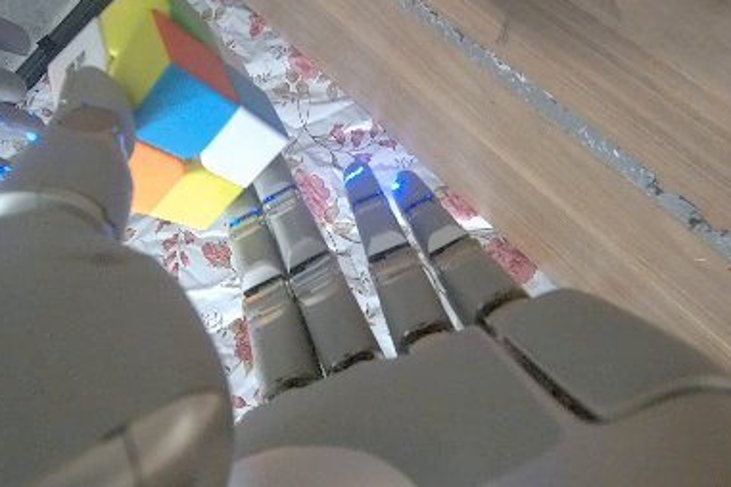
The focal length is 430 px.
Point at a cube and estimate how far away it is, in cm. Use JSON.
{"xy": [252, 137], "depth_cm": 12.9}
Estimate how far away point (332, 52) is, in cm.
48.3
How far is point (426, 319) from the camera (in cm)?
11.1
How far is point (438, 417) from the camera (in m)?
0.064
